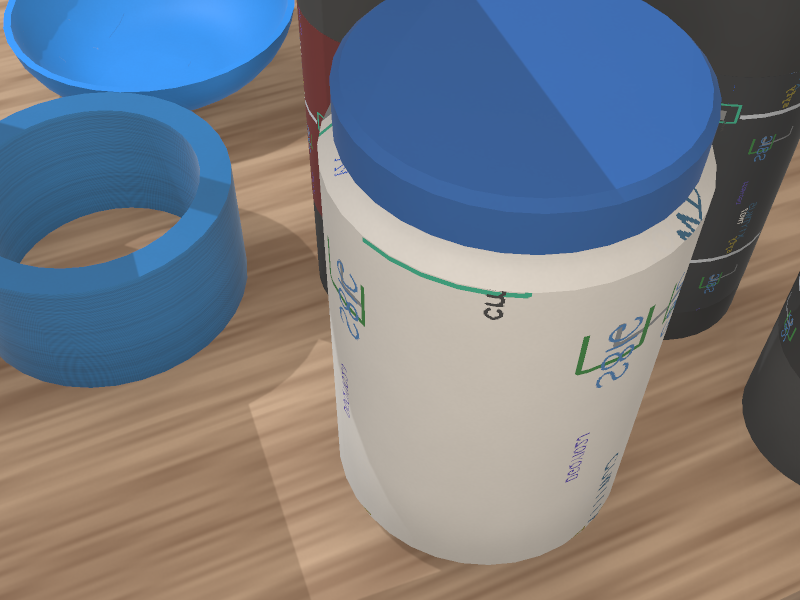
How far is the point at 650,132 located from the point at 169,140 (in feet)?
0.68

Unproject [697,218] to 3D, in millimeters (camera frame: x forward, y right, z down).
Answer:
(201, 62, -17)

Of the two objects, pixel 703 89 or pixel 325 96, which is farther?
pixel 325 96

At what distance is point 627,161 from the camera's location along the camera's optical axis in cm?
18.4

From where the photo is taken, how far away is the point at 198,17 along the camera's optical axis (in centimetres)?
45.8

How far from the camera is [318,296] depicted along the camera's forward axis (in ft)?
1.16

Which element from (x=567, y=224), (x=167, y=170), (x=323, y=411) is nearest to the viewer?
(x=567, y=224)

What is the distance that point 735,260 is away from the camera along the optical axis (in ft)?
1.04

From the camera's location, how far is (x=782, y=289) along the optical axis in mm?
357

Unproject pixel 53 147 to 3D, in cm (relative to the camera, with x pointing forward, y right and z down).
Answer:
(35.1, -12.5, -5.5)

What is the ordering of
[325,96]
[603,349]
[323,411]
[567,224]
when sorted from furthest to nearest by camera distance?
[323,411] → [325,96] → [603,349] → [567,224]

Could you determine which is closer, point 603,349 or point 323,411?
point 603,349

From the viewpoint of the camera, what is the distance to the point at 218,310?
334mm

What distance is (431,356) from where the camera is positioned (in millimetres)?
211

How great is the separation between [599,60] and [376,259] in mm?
63

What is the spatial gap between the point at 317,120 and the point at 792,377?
0.16 metres

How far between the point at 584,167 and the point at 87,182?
24.2 centimetres

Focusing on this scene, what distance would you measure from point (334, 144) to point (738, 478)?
178 millimetres

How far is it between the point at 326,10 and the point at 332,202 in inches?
2.93

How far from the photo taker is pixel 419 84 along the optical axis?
0.20 meters

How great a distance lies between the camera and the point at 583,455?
245 mm

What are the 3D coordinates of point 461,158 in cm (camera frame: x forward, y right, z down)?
(18.4, 1.2, -2.7)
